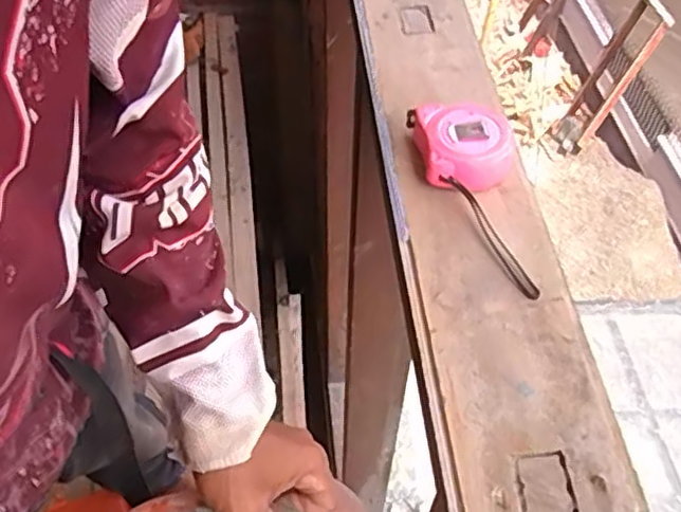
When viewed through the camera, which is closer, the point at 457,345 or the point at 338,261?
the point at 457,345

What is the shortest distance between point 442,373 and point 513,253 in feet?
0.420

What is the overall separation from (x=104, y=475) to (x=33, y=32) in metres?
0.959

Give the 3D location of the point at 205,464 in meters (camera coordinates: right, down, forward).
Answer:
(-0.088, 0.137, 0.448)

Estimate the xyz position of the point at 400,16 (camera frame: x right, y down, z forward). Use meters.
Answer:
(0.070, -0.282, 0.805)

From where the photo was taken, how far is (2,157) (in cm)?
26.9

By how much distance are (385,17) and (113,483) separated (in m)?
0.803

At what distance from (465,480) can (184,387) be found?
0.646ft

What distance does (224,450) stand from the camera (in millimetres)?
447

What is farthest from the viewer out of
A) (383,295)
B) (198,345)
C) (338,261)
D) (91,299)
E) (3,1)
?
(338,261)

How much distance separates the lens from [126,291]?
44.5 cm

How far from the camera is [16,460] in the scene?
1.467ft

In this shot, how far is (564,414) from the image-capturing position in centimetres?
49.2

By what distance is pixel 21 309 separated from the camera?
0.321 meters

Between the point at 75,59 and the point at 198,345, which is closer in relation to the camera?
the point at 75,59

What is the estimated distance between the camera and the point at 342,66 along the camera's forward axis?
1.430 meters

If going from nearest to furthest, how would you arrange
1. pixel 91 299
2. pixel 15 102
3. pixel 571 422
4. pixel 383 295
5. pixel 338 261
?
pixel 15 102 → pixel 571 422 → pixel 91 299 → pixel 383 295 → pixel 338 261

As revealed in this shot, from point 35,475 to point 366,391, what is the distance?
3.423 ft

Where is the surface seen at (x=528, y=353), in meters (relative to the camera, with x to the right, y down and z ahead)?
(0.143, 0.074, 0.520)

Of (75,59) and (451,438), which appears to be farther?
(451,438)

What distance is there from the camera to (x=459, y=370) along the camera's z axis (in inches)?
20.20

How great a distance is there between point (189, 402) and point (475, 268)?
0.262 meters

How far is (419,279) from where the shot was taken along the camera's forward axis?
56.8cm
